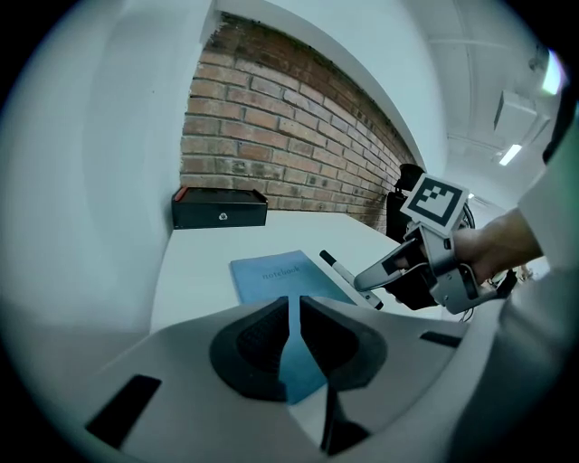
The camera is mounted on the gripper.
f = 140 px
**Question:** Let me know whether pixel [343, 183] is farther from the camera than 380 mm.
**Answer:** yes

**Question:** Pixel [176, 214] and pixel [411, 199]: which is further from the camera?
**Answer:** pixel [176, 214]

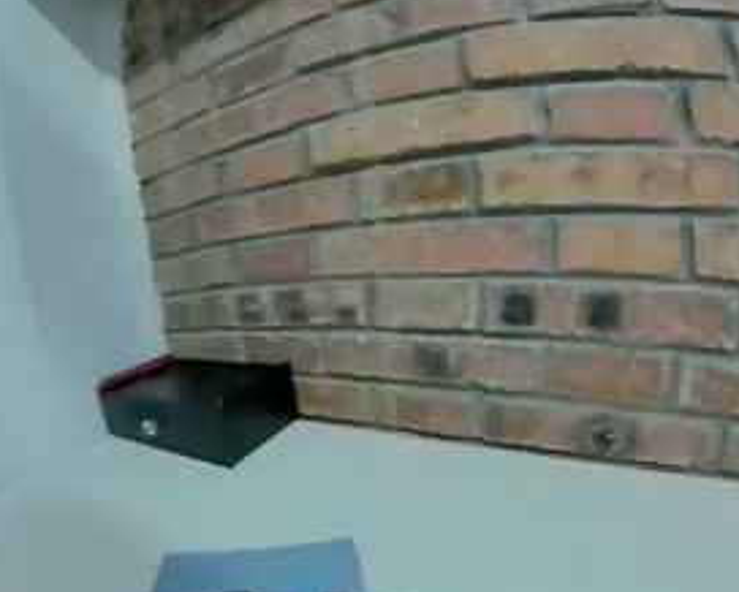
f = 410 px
**Question:** Let me know whether pixel [457, 405] is farther from the camera than 300 mm.
**Answer:** yes

**Question:** Pixel [343, 367] and pixel [542, 555]: which is further from the camera?
**Answer:** pixel [343, 367]

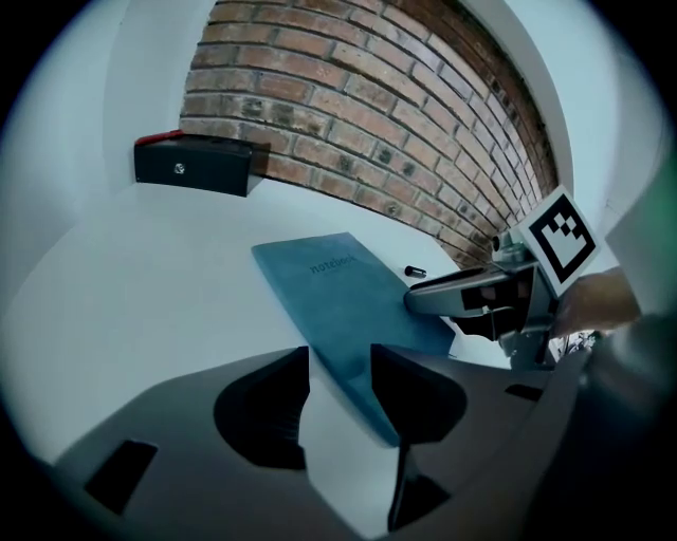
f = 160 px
**Question:** Let me know whether pixel [285, 165] is farther from the camera than 800 mm.
**Answer:** no

**Question:** Pixel [285, 333] and pixel [293, 172]: which is further from the camera?
**Answer:** pixel [293, 172]

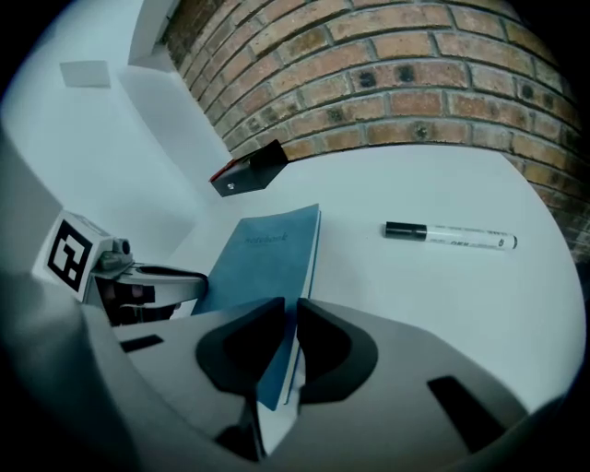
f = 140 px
**Question:** Let me know whether pixel [319, 271] is farther from the camera than 60 mm.
**Answer:** yes

**Question:** Pixel [336, 109] and pixel [414, 155]: which is further from the camera?
**Answer:** pixel [336, 109]

